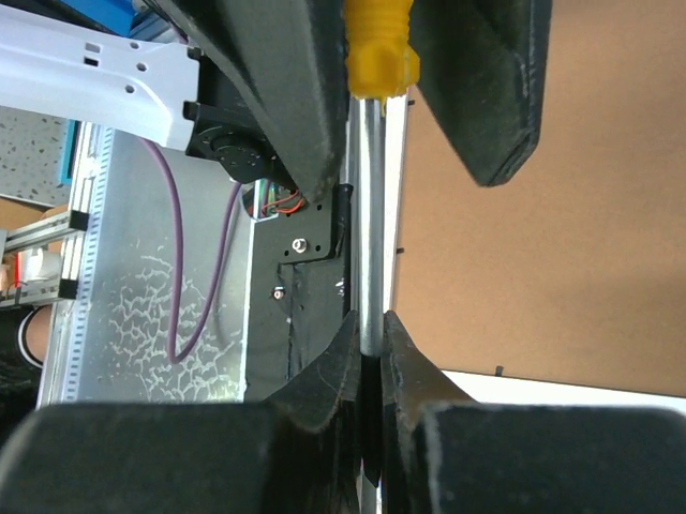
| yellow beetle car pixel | No yellow beetle car in this image. |
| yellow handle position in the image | (x=379, y=48) |
